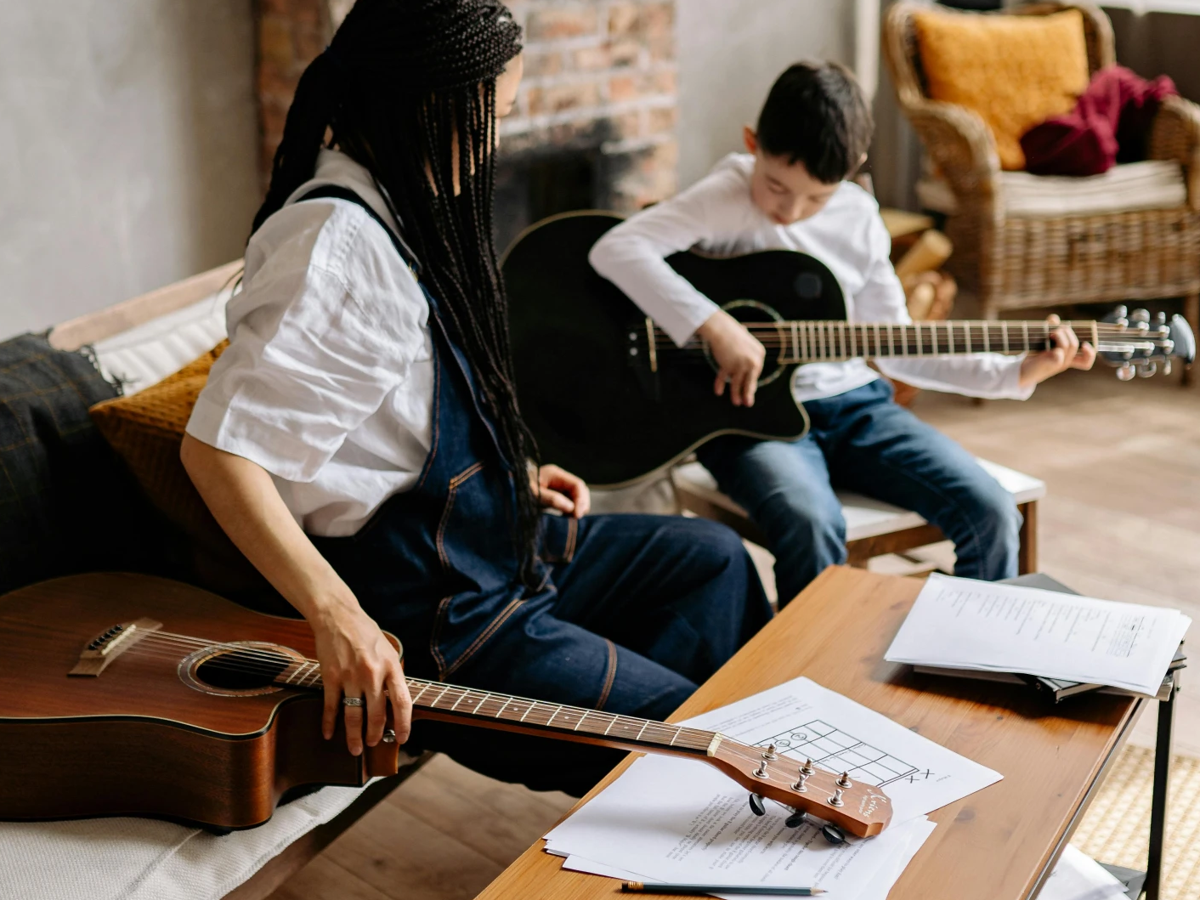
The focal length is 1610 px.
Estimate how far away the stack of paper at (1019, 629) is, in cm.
157.0
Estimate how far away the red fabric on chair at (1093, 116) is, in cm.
379.7
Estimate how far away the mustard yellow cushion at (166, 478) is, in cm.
171.8
